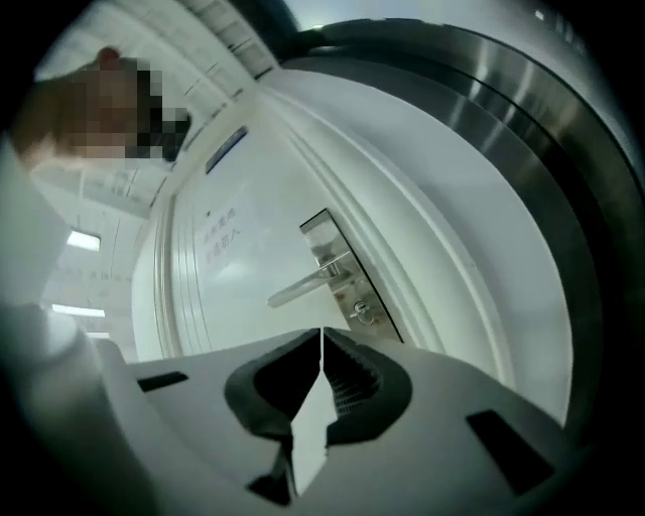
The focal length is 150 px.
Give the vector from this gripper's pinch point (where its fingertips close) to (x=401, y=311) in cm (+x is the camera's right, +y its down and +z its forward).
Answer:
(12.1, 2.7, 9.2)

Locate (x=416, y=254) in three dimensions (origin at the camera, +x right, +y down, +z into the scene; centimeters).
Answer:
(12.7, -0.3, 18.7)

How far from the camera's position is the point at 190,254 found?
0.489 metres

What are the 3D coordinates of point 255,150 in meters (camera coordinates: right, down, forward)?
(-0.238, -0.375, 0.450)

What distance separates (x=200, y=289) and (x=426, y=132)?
735mm

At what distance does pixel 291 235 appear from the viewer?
0.320 m

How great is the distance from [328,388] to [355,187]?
1.191ft

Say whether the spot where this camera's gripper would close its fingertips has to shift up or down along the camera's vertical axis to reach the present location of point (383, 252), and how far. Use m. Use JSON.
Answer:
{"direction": "up", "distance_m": 0.059}

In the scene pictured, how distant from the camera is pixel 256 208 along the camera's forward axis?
1.249 feet

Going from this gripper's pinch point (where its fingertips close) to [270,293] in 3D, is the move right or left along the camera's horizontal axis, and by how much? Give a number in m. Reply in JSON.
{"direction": "left", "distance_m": 0.106}

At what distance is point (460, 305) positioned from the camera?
0.150 m

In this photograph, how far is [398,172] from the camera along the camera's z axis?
0.671 feet

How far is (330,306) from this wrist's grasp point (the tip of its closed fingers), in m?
0.160

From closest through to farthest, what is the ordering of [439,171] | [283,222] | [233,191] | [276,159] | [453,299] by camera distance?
[453,299]
[439,171]
[283,222]
[276,159]
[233,191]

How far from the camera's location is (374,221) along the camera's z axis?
0.734ft

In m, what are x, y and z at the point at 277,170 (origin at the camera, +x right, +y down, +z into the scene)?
(-0.124, -0.236, 0.378)

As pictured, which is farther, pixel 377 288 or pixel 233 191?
pixel 233 191

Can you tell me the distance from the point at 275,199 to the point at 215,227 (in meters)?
0.262

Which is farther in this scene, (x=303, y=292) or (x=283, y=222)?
(x=283, y=222)

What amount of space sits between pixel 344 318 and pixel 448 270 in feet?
0.578

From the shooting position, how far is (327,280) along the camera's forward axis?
0.218 meters

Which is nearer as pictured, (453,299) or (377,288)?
(453,299)

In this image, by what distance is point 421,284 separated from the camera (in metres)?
0.182

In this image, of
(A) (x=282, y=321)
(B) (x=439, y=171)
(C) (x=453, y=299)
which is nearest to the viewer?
(C) (x=453, y=299)

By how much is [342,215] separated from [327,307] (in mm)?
174

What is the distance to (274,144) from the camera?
1.353ft

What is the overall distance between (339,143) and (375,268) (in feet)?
0.817
